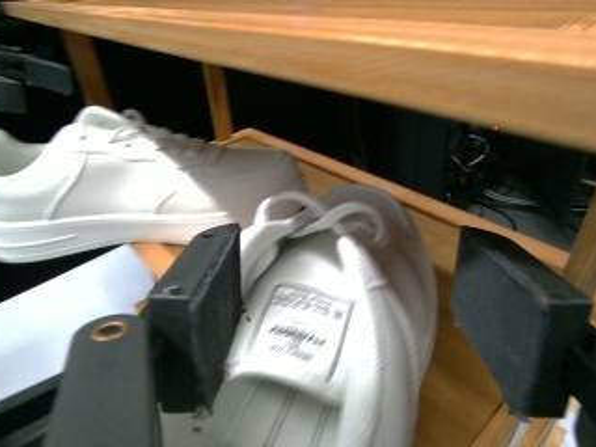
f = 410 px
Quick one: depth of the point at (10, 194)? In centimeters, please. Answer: Somewhere near 31.1 centimeters.
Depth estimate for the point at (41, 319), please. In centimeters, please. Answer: 56.6 centimeters from the camera.
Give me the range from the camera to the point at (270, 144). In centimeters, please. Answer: 50.6 centimeters.
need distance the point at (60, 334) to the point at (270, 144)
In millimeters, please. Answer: approx 374 millimeters
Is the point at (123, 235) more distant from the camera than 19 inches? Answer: no
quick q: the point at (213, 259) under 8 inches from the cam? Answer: yes
